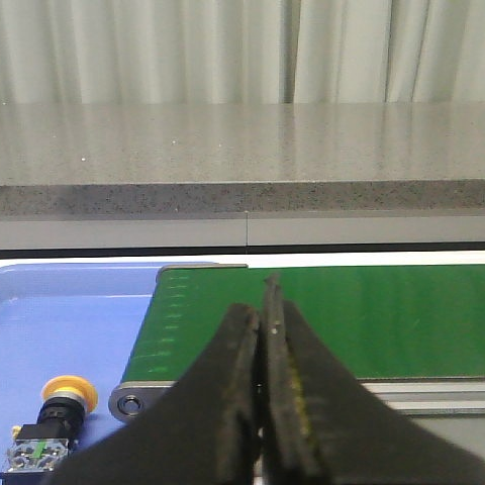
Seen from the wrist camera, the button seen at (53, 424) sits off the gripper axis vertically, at 153 millimeters down.
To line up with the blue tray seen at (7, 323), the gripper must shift left.
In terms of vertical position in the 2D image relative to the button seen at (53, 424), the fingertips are further up.
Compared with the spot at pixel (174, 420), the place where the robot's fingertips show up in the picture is higher.
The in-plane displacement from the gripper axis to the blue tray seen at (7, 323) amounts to 227 millimeters left and 177 millimeters down.
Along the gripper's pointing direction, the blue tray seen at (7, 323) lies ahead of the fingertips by 305 millimeters.
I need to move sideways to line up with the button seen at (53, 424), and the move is 125 millimeters left.
